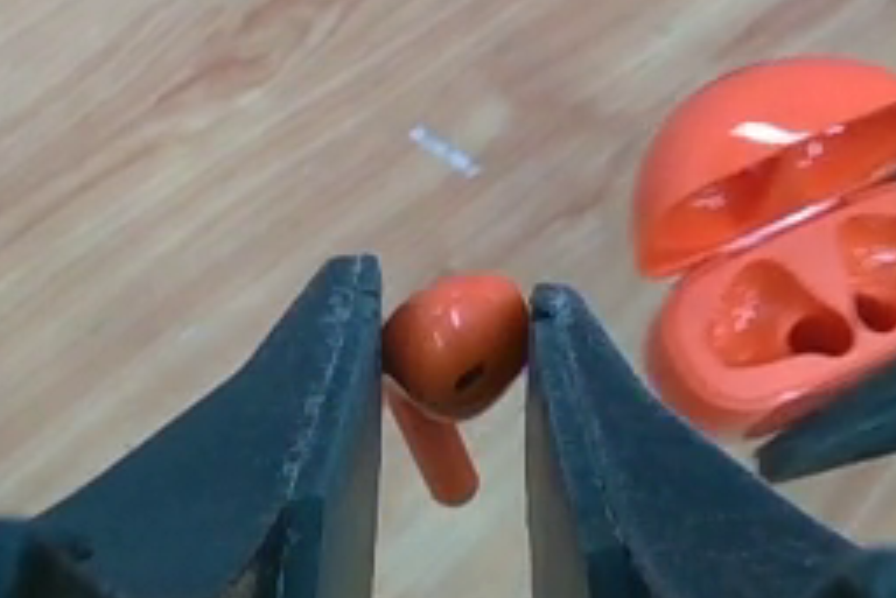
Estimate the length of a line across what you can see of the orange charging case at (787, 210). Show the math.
Physical size ≈ 4.1 cm
Edges: (745, 72), (842, 386)
Apparent size = sqrt((842 - 745)^2 + (386 - 72)^2) = 329 px
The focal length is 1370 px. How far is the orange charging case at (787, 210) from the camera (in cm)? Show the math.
Depth = focal length * physical size / apparent size = 1370 * 4.1 / 329 = 17.1 cm
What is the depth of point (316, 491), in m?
0.087
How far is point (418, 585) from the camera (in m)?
0.377
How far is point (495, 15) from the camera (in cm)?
49.8
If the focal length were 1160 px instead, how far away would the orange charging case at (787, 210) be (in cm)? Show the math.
Depth = focal length * physical size / apparent size = 1160 * 4.1 / 329 = 14.5 cm
